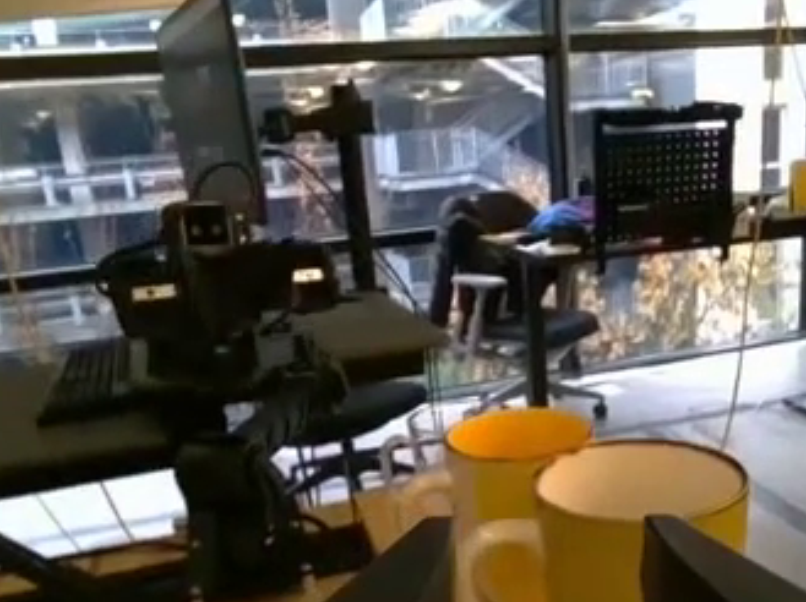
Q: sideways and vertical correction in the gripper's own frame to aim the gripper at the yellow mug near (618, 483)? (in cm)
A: right by 5.0 cm / down by 10.0 cm
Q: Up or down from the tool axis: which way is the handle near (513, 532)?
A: down
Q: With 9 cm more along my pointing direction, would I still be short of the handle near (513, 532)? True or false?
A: true
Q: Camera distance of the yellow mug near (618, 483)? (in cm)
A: approximately 35.8 cm
